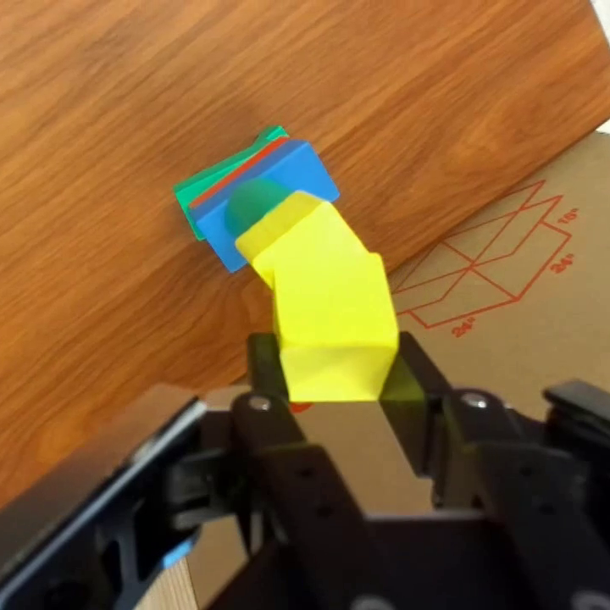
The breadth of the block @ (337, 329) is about 31 mm.
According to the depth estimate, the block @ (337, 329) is 164 mm from the camera.
